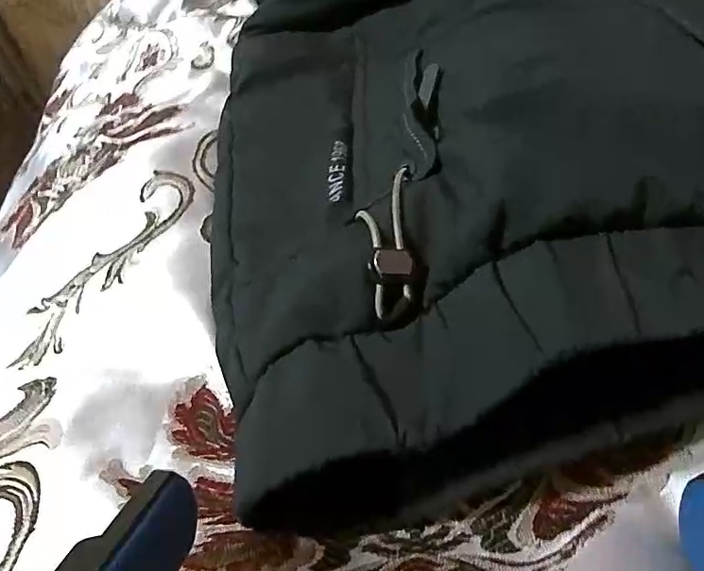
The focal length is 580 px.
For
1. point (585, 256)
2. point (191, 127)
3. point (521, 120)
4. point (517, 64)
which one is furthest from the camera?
point (191, 127)

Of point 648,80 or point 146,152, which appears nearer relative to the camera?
point 648,80

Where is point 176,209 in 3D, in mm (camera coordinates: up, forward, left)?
(36, 267, 84)

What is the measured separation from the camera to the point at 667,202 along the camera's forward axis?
0.478 feet

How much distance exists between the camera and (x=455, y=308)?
0.135 m

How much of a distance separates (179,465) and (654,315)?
0.135 meters

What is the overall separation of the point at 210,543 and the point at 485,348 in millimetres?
79

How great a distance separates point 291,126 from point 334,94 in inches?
1.35

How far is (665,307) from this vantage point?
5.04 inches

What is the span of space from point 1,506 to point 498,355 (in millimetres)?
144

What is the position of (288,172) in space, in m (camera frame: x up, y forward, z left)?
(0.039, 0.198, 0.022)

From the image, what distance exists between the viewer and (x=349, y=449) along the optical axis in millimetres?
118

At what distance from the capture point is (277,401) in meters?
0.128

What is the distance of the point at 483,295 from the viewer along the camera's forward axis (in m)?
0.135

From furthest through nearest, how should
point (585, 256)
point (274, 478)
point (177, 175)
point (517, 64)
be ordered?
point (177, 175) → point (517, 64) → point (585, 256) → point (274, 478)

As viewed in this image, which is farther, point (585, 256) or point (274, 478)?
point (585, 256)

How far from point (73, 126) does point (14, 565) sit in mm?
411

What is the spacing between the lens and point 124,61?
507 mm

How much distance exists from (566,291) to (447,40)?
15.9 cm

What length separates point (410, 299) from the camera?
139 mm

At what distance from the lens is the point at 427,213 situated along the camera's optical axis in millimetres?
153

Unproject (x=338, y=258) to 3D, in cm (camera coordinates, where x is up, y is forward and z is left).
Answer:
(0.7, 15.0, 0.3)

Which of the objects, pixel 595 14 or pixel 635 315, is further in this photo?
pixel 595 14
